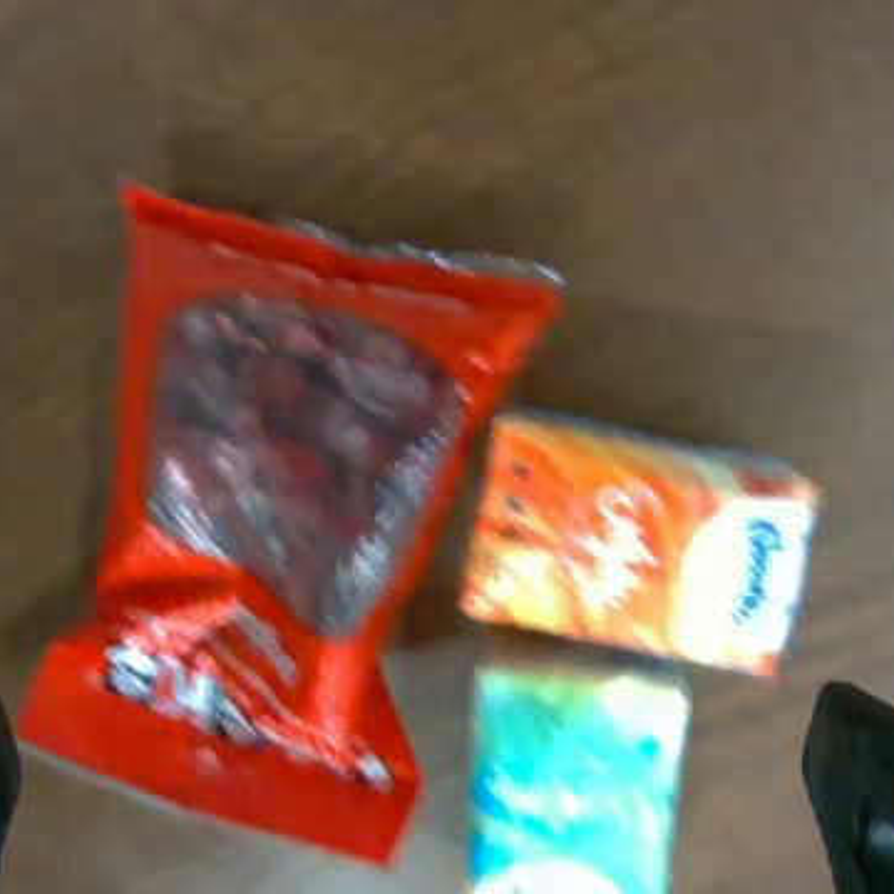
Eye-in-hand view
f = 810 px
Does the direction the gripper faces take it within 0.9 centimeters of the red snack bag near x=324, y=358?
no
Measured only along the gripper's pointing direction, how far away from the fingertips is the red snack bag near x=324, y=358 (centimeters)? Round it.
11 centimeters ahead.
